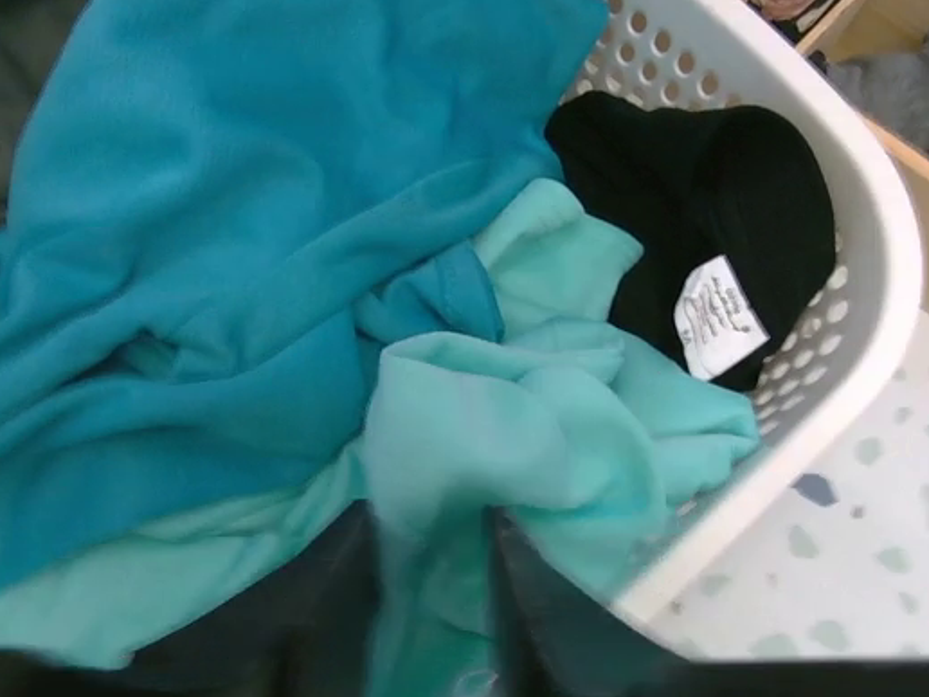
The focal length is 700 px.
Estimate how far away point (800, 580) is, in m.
0.26
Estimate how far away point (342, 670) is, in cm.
9.8
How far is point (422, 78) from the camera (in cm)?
21.4
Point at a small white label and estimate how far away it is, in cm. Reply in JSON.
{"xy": [717, 323], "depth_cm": 20.4}
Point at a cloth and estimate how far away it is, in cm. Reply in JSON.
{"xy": [701, 184], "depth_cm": 22.0}
